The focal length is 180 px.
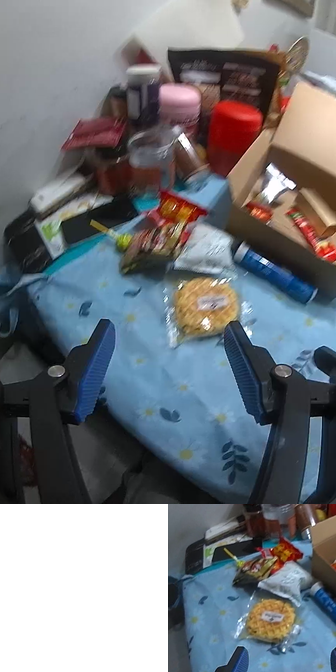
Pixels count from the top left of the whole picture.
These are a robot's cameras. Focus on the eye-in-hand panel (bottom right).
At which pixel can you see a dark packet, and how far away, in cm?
(255,570), 35.8 cm

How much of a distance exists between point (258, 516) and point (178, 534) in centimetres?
29.4

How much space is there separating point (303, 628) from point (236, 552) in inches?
10.69

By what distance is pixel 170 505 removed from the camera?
0.47 meters

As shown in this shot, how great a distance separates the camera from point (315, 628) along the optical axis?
29.4cm

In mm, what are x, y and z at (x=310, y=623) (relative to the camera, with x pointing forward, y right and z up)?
(302, 106, -65)

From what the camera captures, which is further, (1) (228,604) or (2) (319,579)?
(1) (228,604)

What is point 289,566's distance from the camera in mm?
341

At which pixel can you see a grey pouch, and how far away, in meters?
[286, 581], 0.311 meters

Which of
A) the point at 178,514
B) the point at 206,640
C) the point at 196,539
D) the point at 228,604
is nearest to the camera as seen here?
the point at 206,640

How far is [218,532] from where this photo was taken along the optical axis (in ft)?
1.70

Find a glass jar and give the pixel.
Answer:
(278,514)

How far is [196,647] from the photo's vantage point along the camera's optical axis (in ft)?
1.08

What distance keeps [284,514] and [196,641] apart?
0.34 meters

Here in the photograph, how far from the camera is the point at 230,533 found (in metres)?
0.53

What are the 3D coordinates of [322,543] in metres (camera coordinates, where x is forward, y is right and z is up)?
(0.307, 0.131, 0.087)

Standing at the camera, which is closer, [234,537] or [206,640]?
[206,640]

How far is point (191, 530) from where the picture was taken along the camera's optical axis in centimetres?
55.8

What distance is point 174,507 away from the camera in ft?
1.58

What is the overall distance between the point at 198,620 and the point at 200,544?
293mm
